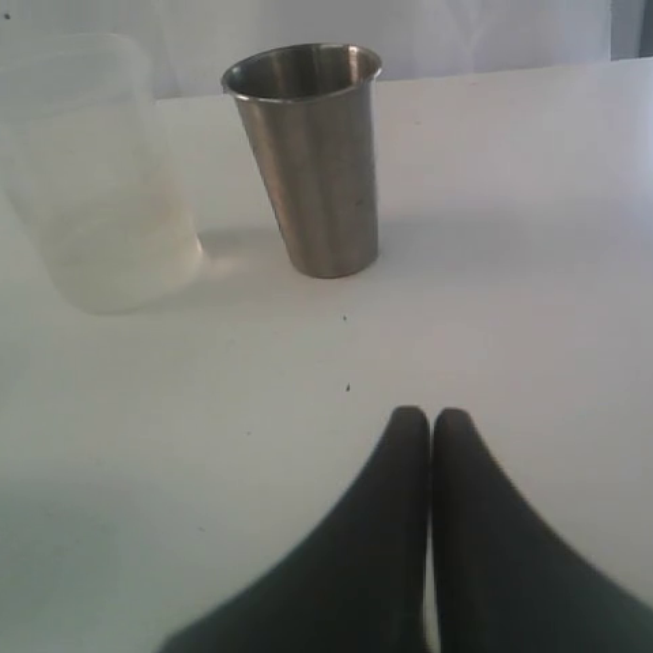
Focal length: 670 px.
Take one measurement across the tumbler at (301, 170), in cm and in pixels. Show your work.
Actual size ≈ 14.1 cm
Opposite edges: (301, 44), (301, 272)
Apparent size = 272 − 44 = 228 px
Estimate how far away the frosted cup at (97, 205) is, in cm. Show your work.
Actual size ≈ 15.8 cm
Opposite edges: (50, 40), (127, 309)
Apparent size = √((127 − 50)² + (309 − 40)²) = 280 px
Distance from the camera = focal length × actual size / apparent size = 670 × 15.8 / 280 = 37.8 cm
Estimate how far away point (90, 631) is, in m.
0.254
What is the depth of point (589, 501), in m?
0.281
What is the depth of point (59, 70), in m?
0.350
